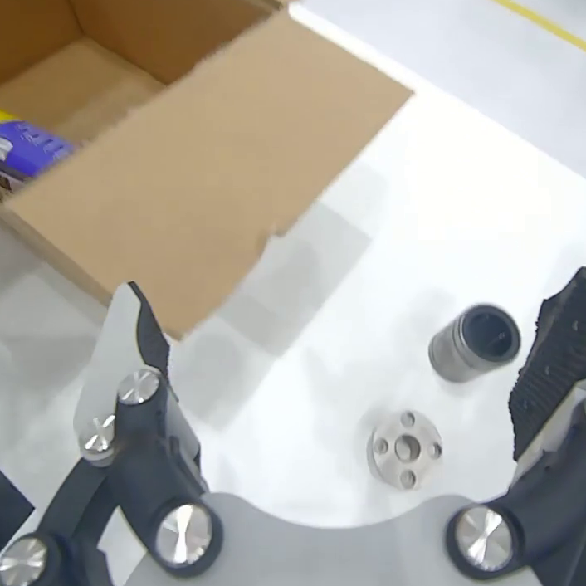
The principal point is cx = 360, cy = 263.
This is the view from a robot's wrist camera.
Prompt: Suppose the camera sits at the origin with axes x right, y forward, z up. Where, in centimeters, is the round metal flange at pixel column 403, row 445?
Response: (4.3, 31.5, -14.1)

